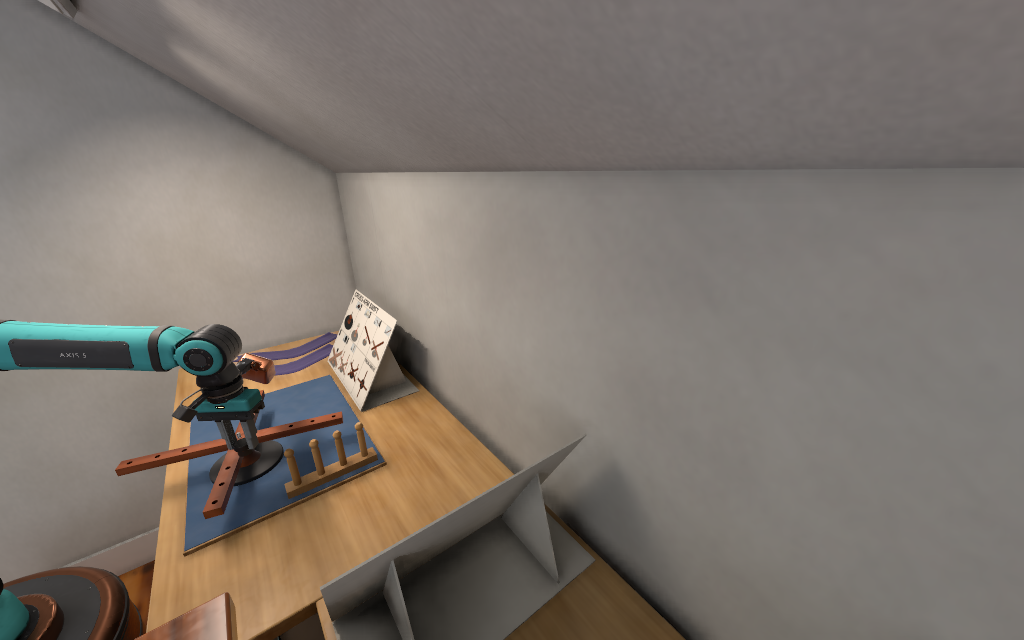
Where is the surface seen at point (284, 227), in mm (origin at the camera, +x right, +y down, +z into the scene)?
(-931, -378, 1568)

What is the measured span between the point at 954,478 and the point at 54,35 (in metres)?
2.083

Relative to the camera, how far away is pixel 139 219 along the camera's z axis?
51.48 inches

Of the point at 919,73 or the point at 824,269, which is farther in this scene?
the point at 824,269

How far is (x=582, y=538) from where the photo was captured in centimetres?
79.5

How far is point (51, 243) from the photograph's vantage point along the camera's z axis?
47.42 inches

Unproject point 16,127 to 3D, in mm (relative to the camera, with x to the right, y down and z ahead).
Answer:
(-1425, -554, 1103)

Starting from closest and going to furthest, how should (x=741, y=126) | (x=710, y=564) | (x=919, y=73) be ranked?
1. (x=919, y=73)
2. (x=741, y=126)
3. (x=710, y=564)

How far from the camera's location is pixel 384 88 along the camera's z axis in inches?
23.66

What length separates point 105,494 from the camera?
146.5 centimetres

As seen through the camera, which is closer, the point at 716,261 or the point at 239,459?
the point at 716,261

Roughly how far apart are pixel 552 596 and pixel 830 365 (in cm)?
56.7

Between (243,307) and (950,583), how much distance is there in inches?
76.52

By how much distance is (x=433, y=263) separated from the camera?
3.473 feet

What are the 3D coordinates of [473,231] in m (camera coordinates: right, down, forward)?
(-0.086, -0.197, 0.852)

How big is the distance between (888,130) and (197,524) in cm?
120.1

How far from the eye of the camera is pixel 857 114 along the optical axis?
280mm

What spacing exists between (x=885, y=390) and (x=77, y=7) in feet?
5.744

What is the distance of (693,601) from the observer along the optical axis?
0.594m

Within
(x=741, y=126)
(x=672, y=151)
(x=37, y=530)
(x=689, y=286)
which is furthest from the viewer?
(x=37, y=530)

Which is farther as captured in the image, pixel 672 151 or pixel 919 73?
pixel 672 151

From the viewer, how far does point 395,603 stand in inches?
22.40

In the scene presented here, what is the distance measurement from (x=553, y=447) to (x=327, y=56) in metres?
0.792
